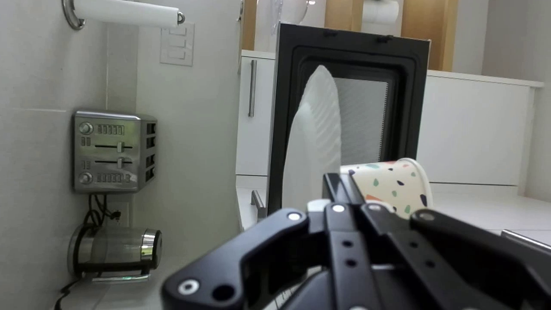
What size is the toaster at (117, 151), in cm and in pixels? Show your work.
True span ≈ 24.9 cm
Opposite edges: (73, 151), (155, 151)
Span in pixels = 155 - 73 = 82 px
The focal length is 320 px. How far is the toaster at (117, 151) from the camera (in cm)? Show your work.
Distance = focal length * true span / span in pixels = 320 * 24.9 / 82 = 97.2 cm
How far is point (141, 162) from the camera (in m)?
0.984
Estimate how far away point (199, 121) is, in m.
1.268
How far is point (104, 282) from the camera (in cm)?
96.5
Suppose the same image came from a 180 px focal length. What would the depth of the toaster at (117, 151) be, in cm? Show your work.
Distance = focal length * true span / span in pixels = 180 * 24.9 / 82 = 54.7 cm
